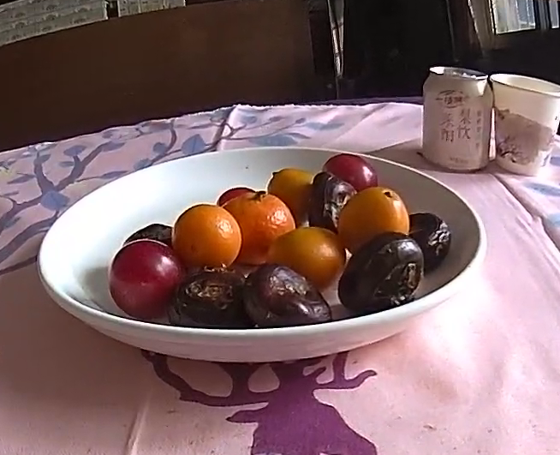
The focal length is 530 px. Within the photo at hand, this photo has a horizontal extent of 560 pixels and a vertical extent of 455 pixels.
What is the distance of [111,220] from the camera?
0.349 metres

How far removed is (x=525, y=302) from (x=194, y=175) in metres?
0.255

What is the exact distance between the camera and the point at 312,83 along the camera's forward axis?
1.240 m

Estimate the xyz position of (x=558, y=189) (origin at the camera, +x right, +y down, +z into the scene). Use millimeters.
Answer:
(245, -47, 423)

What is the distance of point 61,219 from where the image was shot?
1.039 ft

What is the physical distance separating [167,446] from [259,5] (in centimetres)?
115.4

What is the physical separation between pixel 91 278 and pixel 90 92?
0.981 metres

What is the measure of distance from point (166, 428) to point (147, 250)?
0.088m

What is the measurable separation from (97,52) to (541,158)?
100.5 centimetres

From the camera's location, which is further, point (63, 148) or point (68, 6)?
point (68, 6)

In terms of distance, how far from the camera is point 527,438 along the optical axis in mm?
189

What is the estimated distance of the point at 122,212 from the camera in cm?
35.9

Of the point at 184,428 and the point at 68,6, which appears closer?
the point at 184,428

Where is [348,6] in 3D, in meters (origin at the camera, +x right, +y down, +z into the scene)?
(0.163, -0.513, 1.129)

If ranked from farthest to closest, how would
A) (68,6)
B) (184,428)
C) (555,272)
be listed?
(68,6) → (555,272) → (184,428)

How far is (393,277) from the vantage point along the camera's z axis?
22.9cm

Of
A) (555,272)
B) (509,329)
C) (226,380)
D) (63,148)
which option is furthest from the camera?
(63,148)

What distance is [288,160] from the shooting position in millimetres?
421

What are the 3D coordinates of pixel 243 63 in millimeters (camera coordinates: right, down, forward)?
(-76, -389, 1200)

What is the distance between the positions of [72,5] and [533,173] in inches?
43.11

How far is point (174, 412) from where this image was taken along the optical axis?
0.210m

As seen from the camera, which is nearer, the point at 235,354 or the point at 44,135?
the point at 235,354

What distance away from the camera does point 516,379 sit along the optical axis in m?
0.222
